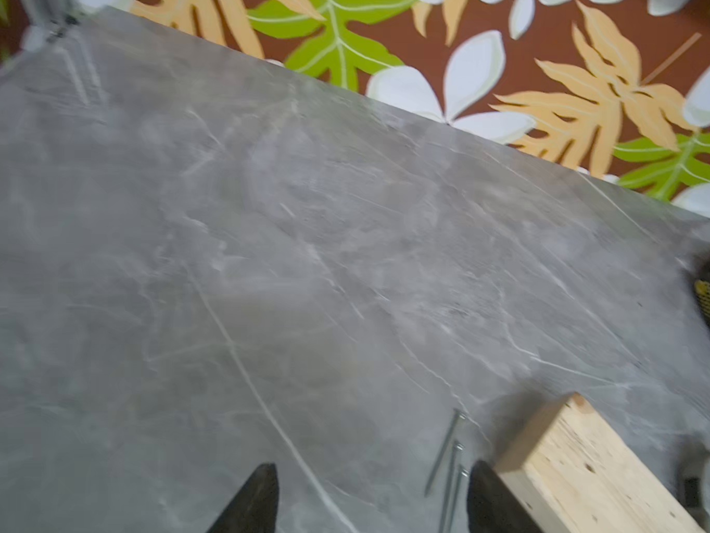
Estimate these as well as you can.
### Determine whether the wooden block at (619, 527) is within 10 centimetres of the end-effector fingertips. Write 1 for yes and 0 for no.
0

